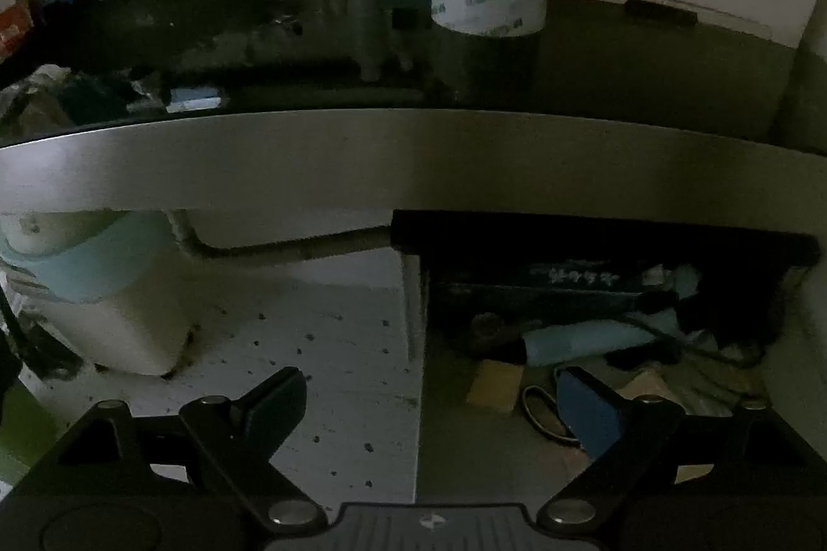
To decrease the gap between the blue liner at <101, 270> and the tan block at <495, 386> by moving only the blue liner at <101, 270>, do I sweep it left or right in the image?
right
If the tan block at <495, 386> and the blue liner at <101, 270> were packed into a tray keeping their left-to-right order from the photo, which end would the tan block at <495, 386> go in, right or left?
right
